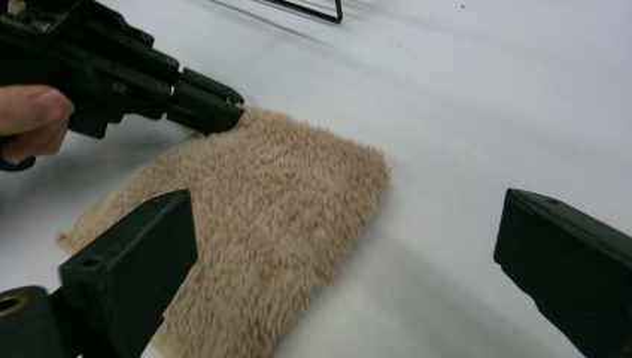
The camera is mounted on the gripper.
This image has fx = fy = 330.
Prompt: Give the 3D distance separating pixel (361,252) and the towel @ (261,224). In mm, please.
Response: About 49 millimeters apart.

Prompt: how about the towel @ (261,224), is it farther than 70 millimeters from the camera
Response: yep

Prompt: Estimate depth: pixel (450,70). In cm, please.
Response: It's about 20.6 centimeters away.

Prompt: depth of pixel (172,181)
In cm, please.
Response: Pixel (172,181) sits about 17.3 centimeters away.

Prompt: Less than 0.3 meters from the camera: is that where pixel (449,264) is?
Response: yep

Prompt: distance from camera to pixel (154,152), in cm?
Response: About 21.9 centimeters.

